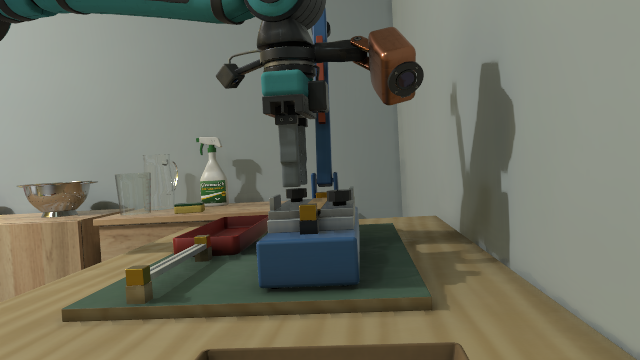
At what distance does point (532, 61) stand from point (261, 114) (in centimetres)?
163.0

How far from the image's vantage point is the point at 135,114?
2.06 meters

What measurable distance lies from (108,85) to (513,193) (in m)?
1.92

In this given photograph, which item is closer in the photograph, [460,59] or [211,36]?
[460,59]

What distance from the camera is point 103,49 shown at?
2064 millimetres

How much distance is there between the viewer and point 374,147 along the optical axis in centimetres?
199.5

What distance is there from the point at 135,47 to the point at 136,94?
192 mm

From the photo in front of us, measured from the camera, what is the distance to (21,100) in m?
2.10

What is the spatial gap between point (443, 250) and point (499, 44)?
0.27 meters

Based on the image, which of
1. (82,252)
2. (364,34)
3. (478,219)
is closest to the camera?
(478,219)

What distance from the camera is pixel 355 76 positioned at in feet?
6.53

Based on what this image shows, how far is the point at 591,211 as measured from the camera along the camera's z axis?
358mm

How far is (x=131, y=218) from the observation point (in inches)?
64.79

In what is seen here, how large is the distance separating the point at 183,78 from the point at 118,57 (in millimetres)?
287

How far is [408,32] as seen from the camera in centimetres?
144.7

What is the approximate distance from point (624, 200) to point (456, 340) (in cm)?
14.0

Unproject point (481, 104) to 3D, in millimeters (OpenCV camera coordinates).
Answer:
(211, -99, 654)

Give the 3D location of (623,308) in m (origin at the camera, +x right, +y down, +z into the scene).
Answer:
(0.194, 0.082, 0.321)

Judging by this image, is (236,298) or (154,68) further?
(154,68)

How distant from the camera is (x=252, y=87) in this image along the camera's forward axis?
202.3 cm

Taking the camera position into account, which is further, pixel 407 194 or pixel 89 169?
pixel 89 169

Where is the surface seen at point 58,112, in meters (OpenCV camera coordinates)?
(-1.091, -0.282, 2.089)

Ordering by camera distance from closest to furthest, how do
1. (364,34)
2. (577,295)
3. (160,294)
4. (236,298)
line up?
(577,295)
(236,298)
(160,294)
(364,34)
